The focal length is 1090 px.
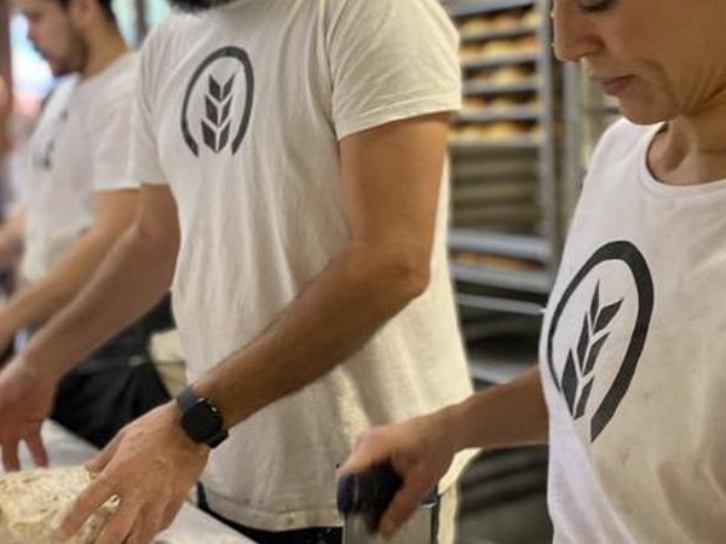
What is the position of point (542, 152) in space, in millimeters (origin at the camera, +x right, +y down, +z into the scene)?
(496, -331, 3044)

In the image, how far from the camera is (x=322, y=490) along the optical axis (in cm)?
125

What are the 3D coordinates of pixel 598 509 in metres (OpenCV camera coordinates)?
(0.17, 0.18, 0.83)

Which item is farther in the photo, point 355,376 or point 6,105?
point 6,105

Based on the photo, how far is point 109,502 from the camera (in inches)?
43.0

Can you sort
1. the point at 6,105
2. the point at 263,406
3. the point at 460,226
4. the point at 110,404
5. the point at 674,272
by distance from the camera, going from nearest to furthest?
the point at 674,272, the point at 263,406, the point at 110,404, the point at 460,226, the point at 6,105

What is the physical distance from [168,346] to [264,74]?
609 millimetres

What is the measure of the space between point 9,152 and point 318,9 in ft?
14.5

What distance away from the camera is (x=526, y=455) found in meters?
3.74

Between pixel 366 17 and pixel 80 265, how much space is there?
0.83 metres

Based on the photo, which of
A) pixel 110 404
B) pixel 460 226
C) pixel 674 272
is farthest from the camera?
pixel 460 226

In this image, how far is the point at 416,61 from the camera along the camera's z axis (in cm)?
118

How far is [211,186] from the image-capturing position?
1.29 m

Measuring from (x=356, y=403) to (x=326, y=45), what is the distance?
409mm

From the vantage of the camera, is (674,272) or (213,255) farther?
(213,255)

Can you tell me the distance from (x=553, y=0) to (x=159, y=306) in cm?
104

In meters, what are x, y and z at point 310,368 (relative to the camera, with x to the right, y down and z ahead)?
(-0.06, 0.10, 1.13)

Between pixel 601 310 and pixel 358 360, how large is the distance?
47 centimetres

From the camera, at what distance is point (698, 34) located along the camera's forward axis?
74 centimetres

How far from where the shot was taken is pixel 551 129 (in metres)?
2.96

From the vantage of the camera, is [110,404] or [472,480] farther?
[472,480]

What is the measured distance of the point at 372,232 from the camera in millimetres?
1155

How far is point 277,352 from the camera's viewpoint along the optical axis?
3.66 feet
